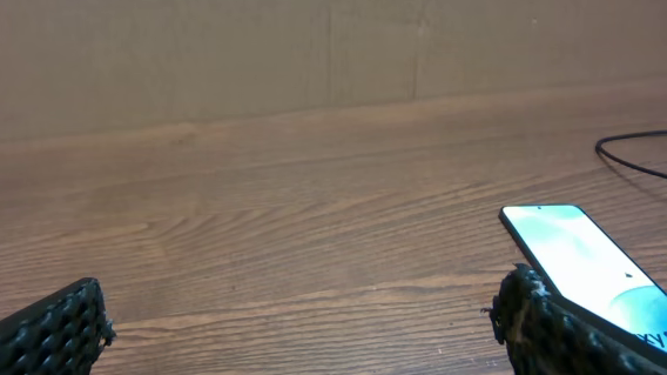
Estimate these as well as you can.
I need to center on the phone. Shift left or right?

Right

What is the projected distance from the fingertips to the phone along the approach direction, in cm? Round it.

16 cm

